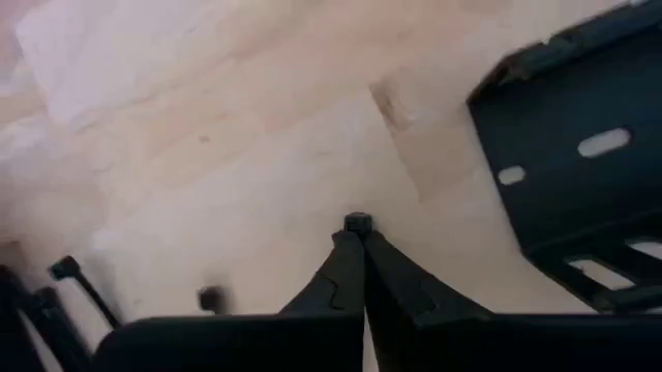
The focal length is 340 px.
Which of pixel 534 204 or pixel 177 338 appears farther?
pixel 534 204

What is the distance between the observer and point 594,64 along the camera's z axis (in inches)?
3.15

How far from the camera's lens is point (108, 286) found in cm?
12.0

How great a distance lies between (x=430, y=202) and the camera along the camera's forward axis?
0.296 feet

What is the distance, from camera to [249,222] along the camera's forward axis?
10.3 centimetres

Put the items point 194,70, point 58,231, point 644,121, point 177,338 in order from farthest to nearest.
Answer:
point 58,231, point 194,70, point 644,121, point 177,338

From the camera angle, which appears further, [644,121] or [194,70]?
[194,70]

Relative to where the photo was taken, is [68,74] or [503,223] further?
[68,74]

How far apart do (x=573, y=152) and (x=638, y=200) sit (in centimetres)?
1.9

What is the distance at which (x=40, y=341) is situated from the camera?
0.134 m

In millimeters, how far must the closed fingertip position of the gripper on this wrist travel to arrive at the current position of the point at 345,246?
20

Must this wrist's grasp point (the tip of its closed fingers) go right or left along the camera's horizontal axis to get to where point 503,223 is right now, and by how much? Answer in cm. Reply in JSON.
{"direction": "right", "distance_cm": 3.4}

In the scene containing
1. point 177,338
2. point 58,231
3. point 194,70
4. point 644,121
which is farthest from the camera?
point 58,231

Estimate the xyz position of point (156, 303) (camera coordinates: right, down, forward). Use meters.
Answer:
(-0.061, 0.039, 0.115)

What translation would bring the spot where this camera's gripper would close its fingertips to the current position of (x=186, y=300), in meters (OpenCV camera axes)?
(-0.060, 0.018, 0.003)

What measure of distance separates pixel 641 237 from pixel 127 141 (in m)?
0.154

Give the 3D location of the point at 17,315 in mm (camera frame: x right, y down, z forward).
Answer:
(-125, 50, 131)

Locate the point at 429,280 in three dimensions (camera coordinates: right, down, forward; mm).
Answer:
(20, 19, 70)

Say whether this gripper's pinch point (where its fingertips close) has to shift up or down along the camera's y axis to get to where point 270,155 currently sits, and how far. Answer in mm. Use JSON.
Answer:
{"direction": "up", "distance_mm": 29}

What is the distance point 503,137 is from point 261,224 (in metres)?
0.072

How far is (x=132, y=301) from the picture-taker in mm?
117

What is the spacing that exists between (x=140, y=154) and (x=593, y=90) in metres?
0.135

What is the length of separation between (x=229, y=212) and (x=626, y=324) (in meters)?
0.095

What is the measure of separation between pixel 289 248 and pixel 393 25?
0.071 meters

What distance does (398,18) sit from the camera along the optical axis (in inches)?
3.63

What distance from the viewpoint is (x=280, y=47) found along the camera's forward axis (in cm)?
10.1

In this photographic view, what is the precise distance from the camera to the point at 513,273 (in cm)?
8.8
